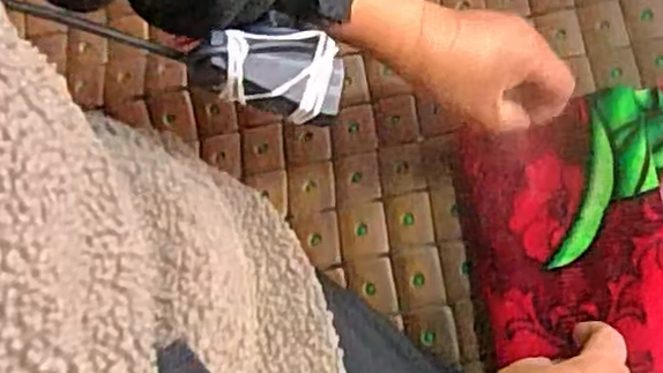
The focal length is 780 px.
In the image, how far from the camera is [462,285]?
493 mm

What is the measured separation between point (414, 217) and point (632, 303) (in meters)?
0.151

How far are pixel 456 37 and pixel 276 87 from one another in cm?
10.6

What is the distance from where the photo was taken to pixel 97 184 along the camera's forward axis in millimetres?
272

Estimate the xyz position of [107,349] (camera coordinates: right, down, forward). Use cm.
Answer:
(-6.6, 5.0, 26.8)

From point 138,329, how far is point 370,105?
30.5 cm

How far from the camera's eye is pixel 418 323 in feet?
1.623

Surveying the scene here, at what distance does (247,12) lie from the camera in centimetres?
37.4

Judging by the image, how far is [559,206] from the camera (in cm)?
46.7

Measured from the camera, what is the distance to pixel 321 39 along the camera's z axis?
38.7cm

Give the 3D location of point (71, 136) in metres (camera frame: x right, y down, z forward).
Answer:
(-0.074, -0.016, 0.255)

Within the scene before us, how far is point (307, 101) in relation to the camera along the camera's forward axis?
0.388m

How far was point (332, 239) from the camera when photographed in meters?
0.531

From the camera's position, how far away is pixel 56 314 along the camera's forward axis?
0.219 m

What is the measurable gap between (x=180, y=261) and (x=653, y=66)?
0.333 meters

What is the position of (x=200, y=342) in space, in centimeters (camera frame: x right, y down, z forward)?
(-5.1, 6.4, 35.0)
